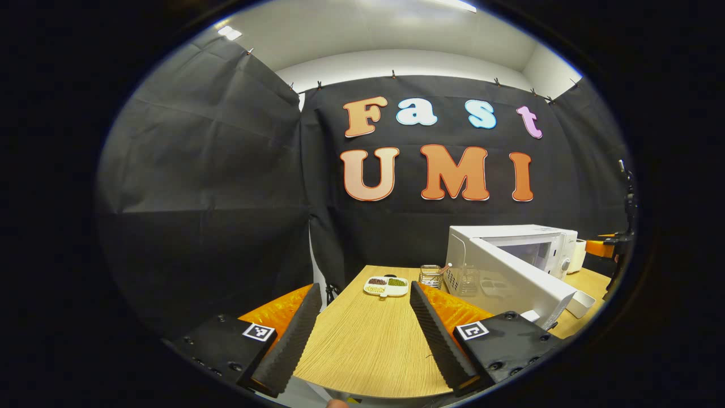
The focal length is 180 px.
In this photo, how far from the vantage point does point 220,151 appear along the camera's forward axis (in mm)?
514

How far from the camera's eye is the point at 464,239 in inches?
18.62

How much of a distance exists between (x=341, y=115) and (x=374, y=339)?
1.259m

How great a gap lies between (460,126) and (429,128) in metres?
0.193

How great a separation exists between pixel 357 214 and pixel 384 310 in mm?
617

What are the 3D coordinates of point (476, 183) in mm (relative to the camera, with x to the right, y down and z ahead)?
(597, -139, 801)

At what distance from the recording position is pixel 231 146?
56.8 centimetres

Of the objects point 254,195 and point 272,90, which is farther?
point 272,90

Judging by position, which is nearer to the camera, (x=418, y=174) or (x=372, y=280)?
(x=372, y=280)

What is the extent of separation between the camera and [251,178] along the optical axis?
68.1 cm

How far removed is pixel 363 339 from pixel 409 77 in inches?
61.30

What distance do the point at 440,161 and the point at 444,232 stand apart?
0.419 meters

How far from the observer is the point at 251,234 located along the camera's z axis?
648 mm

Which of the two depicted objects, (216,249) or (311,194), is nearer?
(216,249)

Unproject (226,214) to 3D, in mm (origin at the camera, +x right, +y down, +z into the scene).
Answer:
(-508, 30, 543)

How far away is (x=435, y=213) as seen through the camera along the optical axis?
86.5cm

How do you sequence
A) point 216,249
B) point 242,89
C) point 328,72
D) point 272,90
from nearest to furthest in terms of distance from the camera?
point 216,249
point 242,89
point 272,90
point 328,72

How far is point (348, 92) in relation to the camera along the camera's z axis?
3.333ft

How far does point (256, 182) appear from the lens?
0.707m

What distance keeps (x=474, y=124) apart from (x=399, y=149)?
0.504 metres

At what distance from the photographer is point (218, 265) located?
486 millimetres

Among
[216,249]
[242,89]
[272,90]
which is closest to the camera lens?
[216,249]

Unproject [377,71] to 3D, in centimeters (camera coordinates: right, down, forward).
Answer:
(11.7, -114.2, 98.0)
